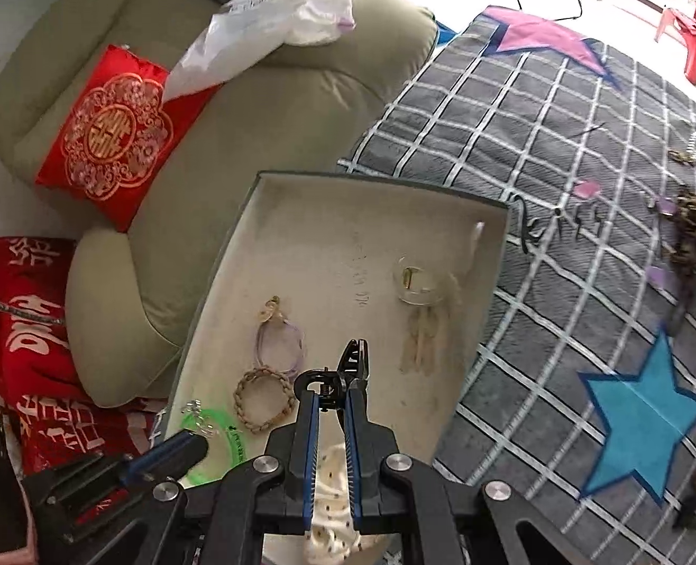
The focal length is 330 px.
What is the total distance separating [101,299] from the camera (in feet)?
1.636

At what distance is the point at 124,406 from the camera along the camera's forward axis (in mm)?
614

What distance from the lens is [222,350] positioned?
0.264 meters

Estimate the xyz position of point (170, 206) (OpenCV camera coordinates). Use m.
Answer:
(-0.318, -0.147, 0.519)

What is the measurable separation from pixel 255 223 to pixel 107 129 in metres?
0.601

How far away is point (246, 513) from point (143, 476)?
0.436 ft

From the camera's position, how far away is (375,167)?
0.261 meters

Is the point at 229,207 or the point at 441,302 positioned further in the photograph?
the point at 229,207

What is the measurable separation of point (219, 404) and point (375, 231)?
0.193m

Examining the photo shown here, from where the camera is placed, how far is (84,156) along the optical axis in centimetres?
52.6

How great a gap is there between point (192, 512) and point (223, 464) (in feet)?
0.698

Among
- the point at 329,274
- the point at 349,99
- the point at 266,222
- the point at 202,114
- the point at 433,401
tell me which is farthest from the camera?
the point at 202,114

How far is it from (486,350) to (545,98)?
24.2cm

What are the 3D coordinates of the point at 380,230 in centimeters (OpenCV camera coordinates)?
(2.4, -3.9, 24.0)

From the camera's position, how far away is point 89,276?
1.750ft

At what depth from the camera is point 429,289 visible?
191 millimetres

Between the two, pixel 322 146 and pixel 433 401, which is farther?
pixel 322 146

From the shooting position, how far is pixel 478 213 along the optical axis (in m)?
0.196

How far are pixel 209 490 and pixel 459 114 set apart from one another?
305 millimetres

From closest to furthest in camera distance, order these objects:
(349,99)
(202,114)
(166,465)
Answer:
1. (166,465)
2. (349,99)
3. (202,114)

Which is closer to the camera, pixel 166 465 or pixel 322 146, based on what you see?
pixel 166 465

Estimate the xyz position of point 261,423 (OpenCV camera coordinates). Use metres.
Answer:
(-0.066, 0.108, 0.228)

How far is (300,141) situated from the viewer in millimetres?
445
